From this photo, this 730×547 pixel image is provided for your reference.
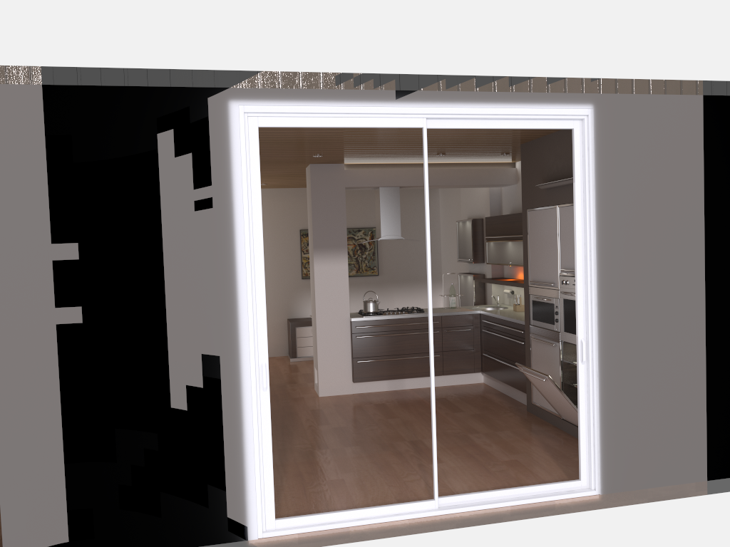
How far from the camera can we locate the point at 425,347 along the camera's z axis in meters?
7.54

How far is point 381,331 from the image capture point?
742 centimetres

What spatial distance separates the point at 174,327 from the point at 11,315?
0.87 meters

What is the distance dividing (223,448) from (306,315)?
21.3ft

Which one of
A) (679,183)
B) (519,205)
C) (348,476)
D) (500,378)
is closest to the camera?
(679,183)

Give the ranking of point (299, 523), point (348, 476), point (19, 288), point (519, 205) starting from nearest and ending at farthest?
point (19, 288) → point (299, 523) → point (348, 476) → point (519, 205)

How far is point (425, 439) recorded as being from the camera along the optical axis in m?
5.65

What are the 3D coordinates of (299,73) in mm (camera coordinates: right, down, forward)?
(-389, -1192, 3768)

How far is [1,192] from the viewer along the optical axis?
3.46 metres

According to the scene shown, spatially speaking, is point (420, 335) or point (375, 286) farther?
point (375, 286)

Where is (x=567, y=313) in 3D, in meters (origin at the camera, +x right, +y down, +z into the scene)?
(1.79, 0.35, 5.59)

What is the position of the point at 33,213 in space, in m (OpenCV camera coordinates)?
(-1.83, -0.33, 3.49)

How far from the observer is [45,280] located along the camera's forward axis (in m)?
3.52

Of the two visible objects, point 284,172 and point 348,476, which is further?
point 284,172

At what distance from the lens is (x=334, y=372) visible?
24.3ft

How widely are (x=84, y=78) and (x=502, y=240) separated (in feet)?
17.1

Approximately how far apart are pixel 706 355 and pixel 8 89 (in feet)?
15.5

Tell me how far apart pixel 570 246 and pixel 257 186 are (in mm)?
2992

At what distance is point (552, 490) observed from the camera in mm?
4280

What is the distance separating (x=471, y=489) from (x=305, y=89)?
9.63 ft

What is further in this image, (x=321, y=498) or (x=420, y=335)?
(x=420, y=335)

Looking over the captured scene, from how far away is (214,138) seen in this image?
12.1ft

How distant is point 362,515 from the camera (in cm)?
398
